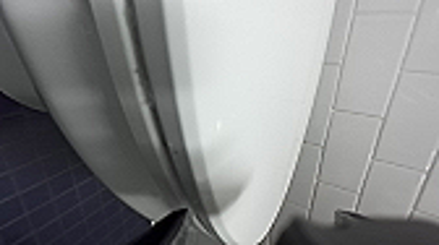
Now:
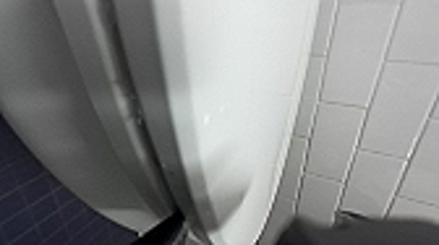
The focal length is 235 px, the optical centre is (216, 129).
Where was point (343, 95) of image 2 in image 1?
[358, 104]
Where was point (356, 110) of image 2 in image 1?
[372, 120]
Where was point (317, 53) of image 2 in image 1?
[331, 61]
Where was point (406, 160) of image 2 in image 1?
[424, 173]
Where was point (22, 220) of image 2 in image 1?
[47, 210]
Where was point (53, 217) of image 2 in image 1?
[75, 210]
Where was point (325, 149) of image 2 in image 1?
[339, 158]
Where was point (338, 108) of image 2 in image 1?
[353, 117]
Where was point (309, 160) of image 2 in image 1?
[322, 169]
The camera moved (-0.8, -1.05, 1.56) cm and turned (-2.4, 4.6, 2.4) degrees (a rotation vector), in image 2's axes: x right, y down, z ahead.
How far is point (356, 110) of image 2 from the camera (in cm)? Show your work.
Same point in image 1: (372, 120)
Lens distortion: small
With the camera's turn undone = (372, 120) rotated by (2.4, -4.6, -2.4) degrees = (346, 105)
Parallax in x = 346 - 356 = -10 px
Pixels from centre = 346 - 216 = 130 px
Depth = (focal length * move right - pixels from centre * move ahead) / parallax = (235 * (-0.8) - 130 * 1.56) / (-10) = (-188 - 202.8) / (-10) = -390.8 / (-10) = 39.1 cm
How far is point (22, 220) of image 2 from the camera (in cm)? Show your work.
Same point in image 1: (47, 210)
Lens distortion: small
With the camera's turn undone = (47, 210) rotated by (2.4, -4.6, -2.4) degrees = (23, 212)
Parallax in y = 212 - 220 = -8 px, too small to triangulate
Estimated depth ≈ 47.1 cm
